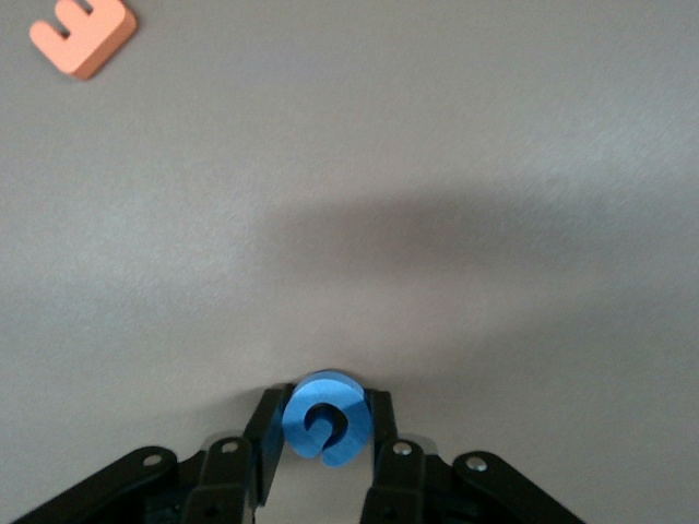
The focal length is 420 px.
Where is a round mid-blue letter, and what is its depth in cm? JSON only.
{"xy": [324, 419], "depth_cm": 15.0}
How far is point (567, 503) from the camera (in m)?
0.165
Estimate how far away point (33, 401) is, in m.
0.161
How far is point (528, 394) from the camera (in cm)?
16.2
